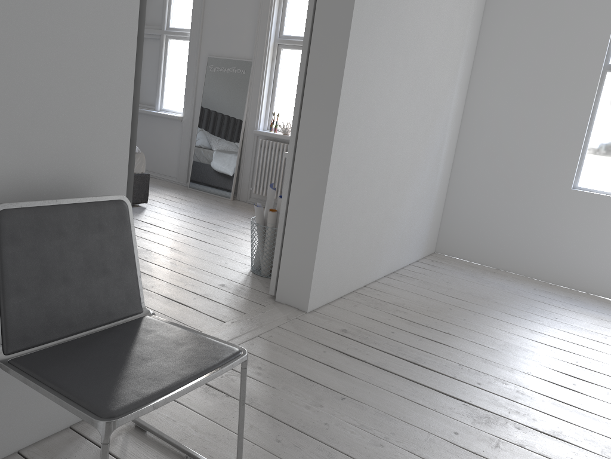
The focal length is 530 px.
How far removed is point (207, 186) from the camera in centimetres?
616

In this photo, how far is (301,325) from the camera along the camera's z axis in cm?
283

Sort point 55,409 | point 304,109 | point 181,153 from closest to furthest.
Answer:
point 55,409
point 304,109
point 181,153

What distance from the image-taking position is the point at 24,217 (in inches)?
51.6

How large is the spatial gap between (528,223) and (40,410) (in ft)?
13.1

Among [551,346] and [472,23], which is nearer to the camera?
[551,346]

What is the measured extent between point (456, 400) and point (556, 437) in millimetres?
403

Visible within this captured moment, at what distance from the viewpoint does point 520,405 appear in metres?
2.32

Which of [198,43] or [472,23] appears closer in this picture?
[472,23]

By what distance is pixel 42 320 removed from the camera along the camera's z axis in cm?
135

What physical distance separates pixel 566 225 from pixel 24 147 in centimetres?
412

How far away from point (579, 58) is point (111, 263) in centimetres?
404

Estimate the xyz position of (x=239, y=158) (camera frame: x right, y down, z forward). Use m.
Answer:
(-0.75, -0.79, 6.03)

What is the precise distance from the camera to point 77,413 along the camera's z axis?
1092mm

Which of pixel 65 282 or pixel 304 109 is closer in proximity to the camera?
pixel 65 282

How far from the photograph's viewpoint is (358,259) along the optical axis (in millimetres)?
3457

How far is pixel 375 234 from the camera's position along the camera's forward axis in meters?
3.60

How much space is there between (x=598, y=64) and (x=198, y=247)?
3380mm

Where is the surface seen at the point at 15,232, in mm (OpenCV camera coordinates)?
(-709, 13, 1295)

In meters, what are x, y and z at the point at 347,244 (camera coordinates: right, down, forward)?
(0.26, 0.11, 3.26)

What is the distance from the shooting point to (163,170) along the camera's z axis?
21.9 feet

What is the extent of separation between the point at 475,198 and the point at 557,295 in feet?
3.54

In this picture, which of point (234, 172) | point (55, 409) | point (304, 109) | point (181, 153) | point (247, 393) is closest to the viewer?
point (55, 409)
